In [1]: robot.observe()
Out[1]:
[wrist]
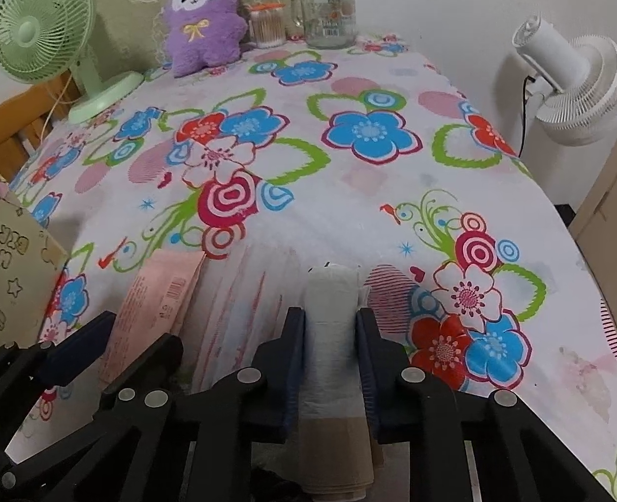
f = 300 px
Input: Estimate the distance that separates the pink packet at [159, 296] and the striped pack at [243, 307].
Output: 4.6 cm
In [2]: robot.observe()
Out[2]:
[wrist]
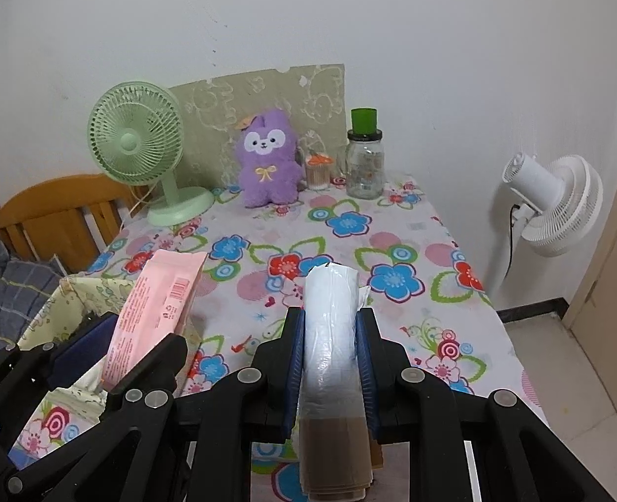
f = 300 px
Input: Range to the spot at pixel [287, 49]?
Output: 57.5 cm
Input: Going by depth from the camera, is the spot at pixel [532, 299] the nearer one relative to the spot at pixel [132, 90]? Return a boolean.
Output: false
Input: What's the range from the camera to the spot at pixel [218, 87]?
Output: 62.4 cm
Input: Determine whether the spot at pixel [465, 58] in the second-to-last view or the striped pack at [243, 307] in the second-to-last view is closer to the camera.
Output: the striped pack at [243, 307] in the second-to-last view
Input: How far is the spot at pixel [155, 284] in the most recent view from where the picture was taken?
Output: 15.3 cm
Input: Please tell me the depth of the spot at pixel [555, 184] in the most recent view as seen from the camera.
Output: 54.5 cm
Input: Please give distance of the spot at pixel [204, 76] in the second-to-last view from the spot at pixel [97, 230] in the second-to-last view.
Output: 29.6 cm
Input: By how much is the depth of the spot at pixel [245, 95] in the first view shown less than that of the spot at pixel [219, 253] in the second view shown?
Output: 20.5 cm
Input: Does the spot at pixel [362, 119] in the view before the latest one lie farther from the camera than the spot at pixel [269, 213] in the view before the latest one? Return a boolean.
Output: true
